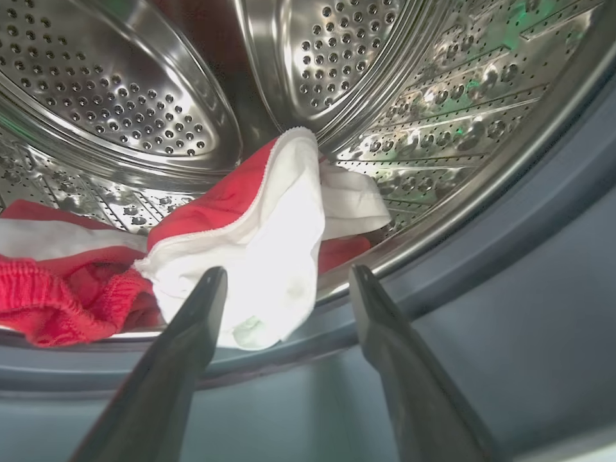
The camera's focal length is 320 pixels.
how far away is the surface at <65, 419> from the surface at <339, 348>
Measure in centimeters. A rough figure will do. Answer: ~12cm
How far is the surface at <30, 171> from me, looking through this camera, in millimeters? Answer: ~284mm
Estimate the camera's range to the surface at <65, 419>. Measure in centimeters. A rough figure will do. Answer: ~12cm
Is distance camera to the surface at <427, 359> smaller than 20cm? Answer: yes
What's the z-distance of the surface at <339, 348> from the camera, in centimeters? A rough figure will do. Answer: ~14cm
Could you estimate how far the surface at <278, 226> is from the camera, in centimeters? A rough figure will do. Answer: ~15cm
